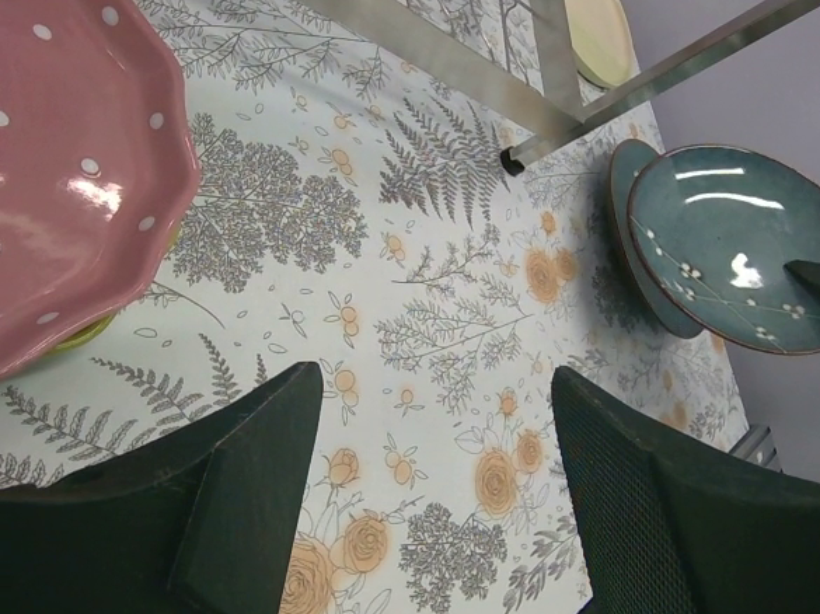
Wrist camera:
Which side should I shove the dark teal plate seen at (721,215) from, right or left, so it slides out of the frame across the closer side edge?
=> Left
Would turning the camera to the right make the dark teal plate seen at (721,215) drift toward the edge of the frame?
=> No
Dragging the pink dotted plate seen at (98,159) to the left in the image: toward the centre or away from the centre?
=> Away from the centre
